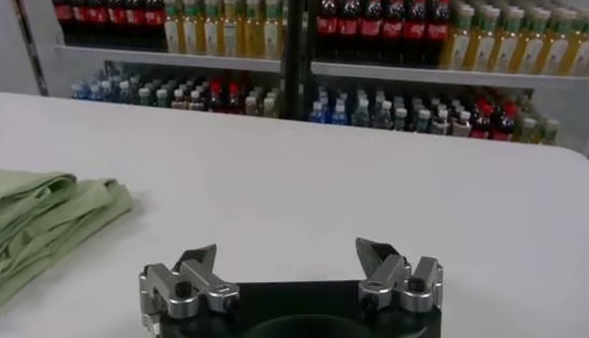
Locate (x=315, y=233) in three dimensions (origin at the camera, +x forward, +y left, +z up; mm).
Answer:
(357, -21, -64)

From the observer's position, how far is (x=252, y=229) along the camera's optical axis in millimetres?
356

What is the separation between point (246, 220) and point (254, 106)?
3.390ft

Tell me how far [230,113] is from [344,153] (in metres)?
0.96

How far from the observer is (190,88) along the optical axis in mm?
1433

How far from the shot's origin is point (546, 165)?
0.49m

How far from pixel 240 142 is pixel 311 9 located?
827mm

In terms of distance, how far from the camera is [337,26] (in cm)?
120.3

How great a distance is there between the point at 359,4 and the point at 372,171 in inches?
36.07

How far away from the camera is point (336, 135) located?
0.54 metres

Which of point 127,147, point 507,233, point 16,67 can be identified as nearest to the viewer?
point 507,233

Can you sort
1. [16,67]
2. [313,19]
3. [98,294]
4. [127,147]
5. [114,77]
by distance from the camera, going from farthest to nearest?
[16,67] → [114,77] → [313,19] → [127,147] → [98,294]

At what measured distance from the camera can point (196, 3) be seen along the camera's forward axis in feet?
4.09

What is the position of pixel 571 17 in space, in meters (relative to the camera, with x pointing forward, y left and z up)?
(1.114, -0.837, 0.458)

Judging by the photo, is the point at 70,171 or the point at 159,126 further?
the point at 159,126

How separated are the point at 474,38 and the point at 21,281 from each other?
1.30 m

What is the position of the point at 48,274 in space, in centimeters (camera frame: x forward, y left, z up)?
(29.2, 21.1, -9.0)

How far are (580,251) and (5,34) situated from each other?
8.852ft

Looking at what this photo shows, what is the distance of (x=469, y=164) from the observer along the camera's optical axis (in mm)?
487

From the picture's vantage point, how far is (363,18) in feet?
3.91

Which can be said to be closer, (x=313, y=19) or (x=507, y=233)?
(x=507, y=233)

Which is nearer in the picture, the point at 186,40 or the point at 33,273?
the point at 33,273

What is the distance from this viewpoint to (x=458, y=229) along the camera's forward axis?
0.38 m
